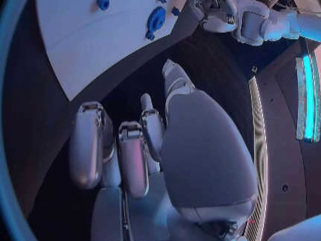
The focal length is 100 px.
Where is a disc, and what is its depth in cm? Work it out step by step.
Location: (156, 18)
Opposite edges: (149, 30), (162, 8)
Size in pixels = sqrt((162 - 149)^2 + (30 - 8)^2) = 26 px
True size ≈ 5.6 cm
Distance = focal length * true size / size in pixels = 100 * 5.6 / 26 = 21.5 cm
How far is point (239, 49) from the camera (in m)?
1.992
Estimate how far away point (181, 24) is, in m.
0.410
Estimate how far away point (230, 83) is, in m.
1.547
